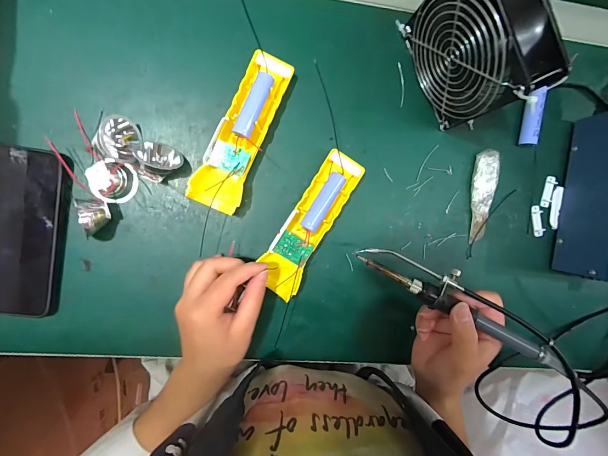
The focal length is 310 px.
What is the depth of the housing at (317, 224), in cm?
32.5
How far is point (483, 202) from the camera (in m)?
0.354
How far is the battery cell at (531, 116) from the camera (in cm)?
35.4
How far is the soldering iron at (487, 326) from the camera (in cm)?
27.8
